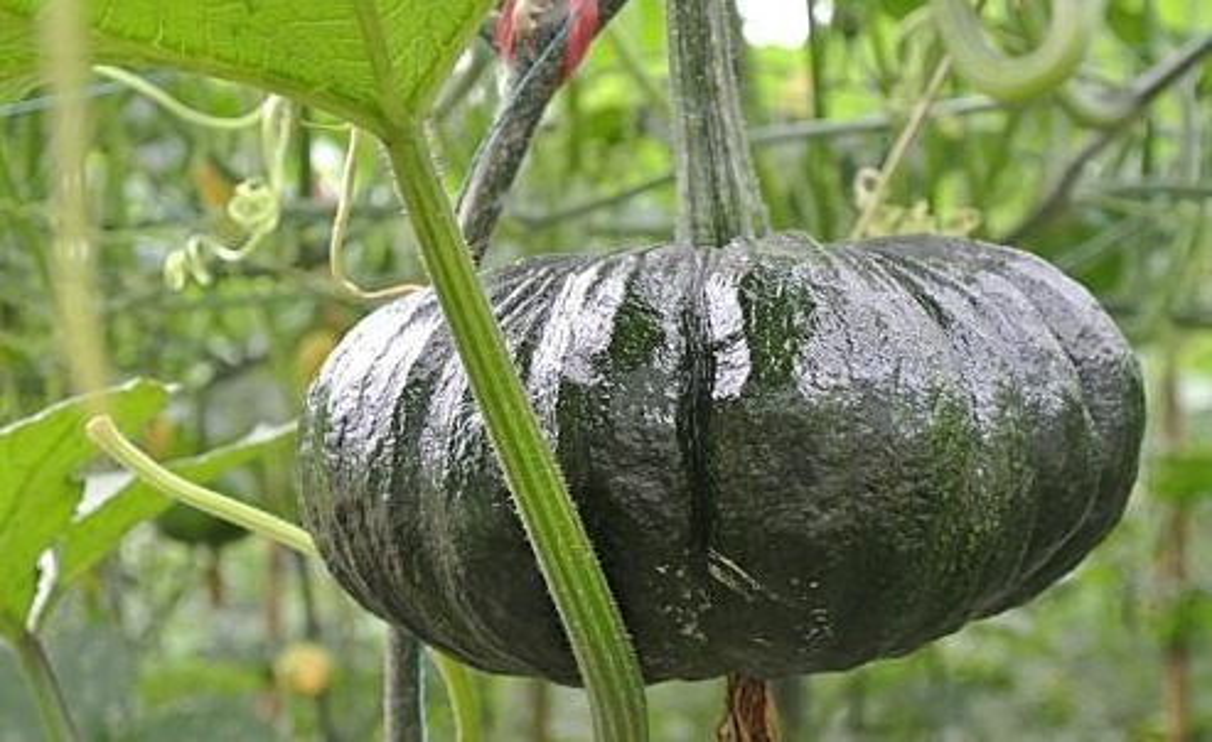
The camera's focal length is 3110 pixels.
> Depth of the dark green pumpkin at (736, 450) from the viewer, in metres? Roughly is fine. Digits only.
0.71
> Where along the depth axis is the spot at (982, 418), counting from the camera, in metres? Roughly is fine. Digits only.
0.72
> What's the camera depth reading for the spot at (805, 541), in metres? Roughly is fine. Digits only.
0.71
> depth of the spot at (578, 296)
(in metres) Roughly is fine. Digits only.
0.74
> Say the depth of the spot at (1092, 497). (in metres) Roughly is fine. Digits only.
0.76
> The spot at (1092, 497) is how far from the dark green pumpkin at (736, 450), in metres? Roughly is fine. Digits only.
0.10
